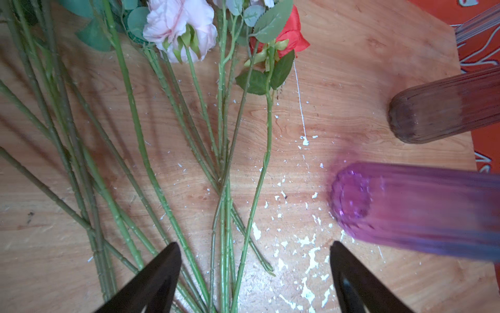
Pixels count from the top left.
Query: Given the wrist camera frame, should the end effector be moved up or down to point directly at the brown ribbed vase?
Result: up
Query: Exercise: find the lateral displacement from the fingertips to the brown ribbed vase. (in mm)
Result: 319 to the right
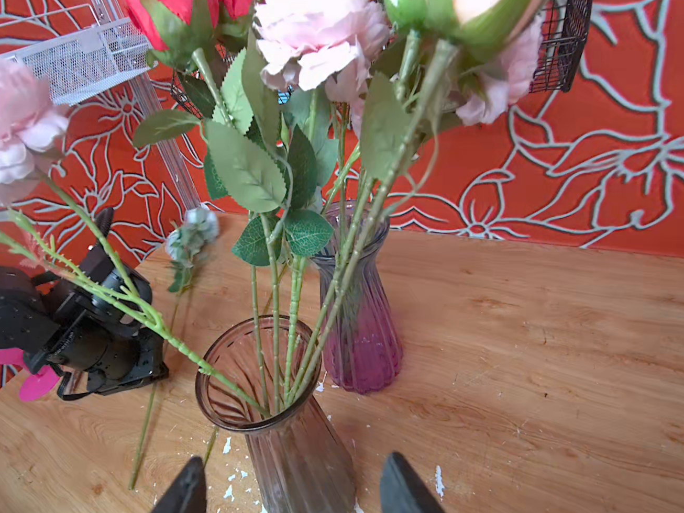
Query: Exercise: find the lateral displacement from the fingertips to the purple vase @ (361, 337). (in mm)
Result: 74 to the right
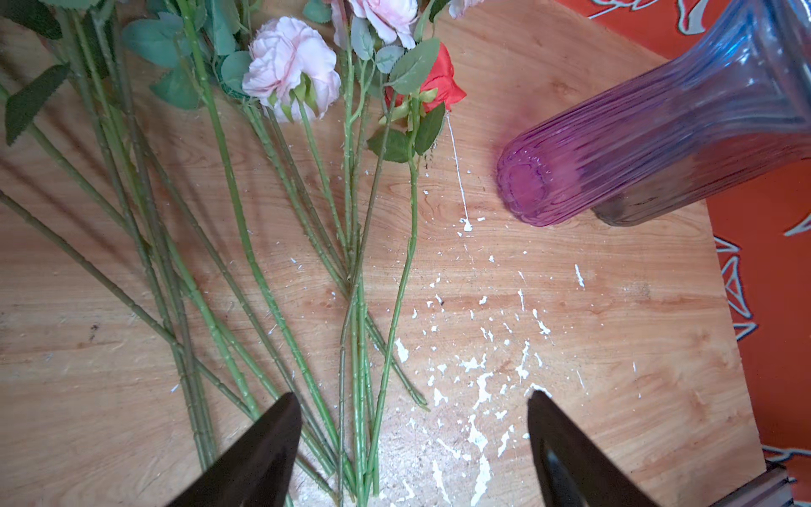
Query: Exercise: find the lateral displacement from the fingertips to the flowers. (in mm)
Result: 89 to the left
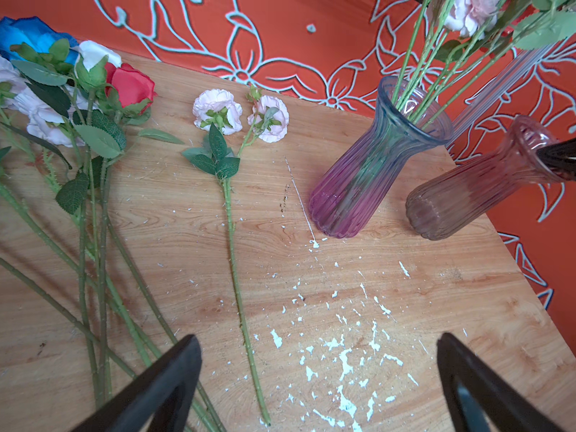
Query: Exercise: find the lateral displacement from the fingertips to the purple vase @ (363, 179). (in mm)
Result: 64 to the right
